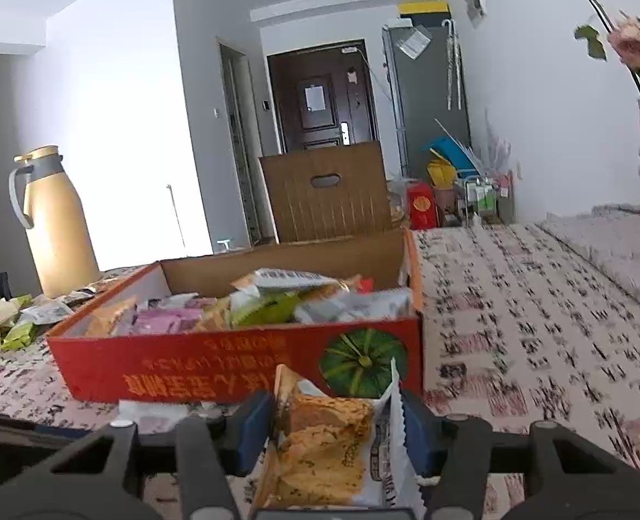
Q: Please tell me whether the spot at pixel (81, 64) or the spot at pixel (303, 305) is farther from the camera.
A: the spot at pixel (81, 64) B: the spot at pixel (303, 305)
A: A
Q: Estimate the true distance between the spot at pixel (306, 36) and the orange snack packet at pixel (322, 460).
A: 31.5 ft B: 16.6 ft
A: B
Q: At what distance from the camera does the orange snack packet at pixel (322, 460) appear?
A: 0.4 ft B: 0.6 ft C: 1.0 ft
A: A
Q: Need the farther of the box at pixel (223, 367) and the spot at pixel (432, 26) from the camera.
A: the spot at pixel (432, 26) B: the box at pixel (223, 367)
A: A
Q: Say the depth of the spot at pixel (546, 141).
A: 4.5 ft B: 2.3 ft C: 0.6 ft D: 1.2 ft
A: A
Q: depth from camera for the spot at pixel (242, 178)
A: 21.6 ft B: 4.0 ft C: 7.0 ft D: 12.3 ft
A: D
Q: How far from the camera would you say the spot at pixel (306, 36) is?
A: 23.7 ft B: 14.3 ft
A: B
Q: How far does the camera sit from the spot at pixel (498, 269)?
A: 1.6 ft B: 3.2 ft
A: A
